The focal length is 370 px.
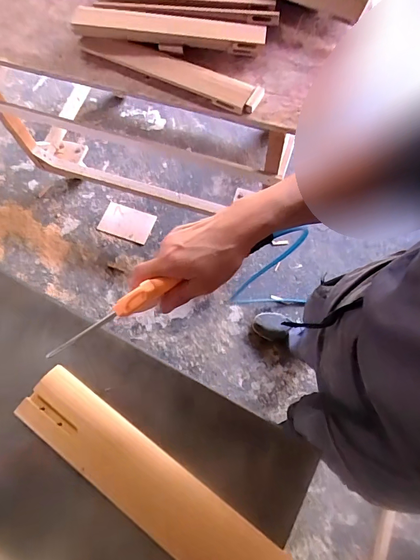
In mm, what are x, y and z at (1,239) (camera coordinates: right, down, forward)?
(-924, -181, 1663)

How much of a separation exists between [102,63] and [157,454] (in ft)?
2.93

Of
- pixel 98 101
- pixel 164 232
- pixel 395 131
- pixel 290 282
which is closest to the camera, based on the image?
pixel 290 282

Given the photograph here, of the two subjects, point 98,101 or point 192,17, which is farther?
point 98,101

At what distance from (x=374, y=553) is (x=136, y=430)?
3.761 ft

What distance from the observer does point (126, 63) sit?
90.4 cm

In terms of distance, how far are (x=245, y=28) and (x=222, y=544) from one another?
99.9cm

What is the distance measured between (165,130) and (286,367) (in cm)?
123.5

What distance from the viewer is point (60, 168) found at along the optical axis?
1551mm

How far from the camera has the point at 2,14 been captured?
98.2 cm

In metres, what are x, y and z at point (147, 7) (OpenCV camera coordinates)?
(-0.154, -0.665, 0.917)

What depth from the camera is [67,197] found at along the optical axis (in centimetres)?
171.7

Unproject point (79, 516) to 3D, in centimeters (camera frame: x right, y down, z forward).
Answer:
(-17.8, 32.2, 51.1)

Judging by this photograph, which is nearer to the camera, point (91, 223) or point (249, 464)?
point (249, 464)

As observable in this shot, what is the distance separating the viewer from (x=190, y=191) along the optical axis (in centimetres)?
168.8

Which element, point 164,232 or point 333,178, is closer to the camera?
point 164,232

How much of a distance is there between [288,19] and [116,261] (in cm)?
106.2

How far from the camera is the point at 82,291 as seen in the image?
1560mm

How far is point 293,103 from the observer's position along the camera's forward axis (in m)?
0.85

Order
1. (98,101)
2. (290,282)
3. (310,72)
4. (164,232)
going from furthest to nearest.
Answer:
(98,101) > (164,232) > (290,282) > (310,72)

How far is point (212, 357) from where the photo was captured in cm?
144.9

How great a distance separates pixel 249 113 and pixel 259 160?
0.94 metres

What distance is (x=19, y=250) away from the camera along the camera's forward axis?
5.369 feet
